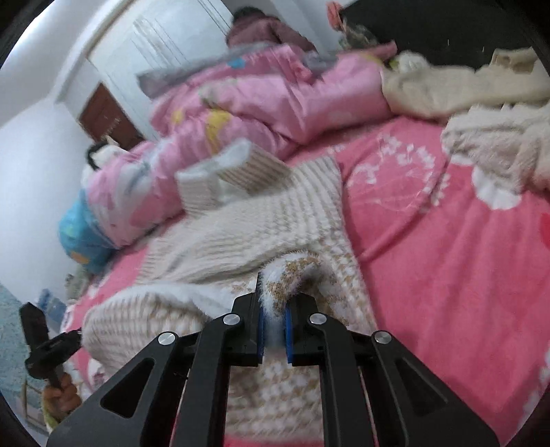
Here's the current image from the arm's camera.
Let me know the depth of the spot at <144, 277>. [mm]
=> 369 mm
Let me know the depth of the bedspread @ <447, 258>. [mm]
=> 150 mm
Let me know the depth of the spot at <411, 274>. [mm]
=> 166 mm
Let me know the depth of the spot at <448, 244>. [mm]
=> 158 mm
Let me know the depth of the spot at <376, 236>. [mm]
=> 214 mm
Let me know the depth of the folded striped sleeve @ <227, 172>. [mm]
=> 341 mm
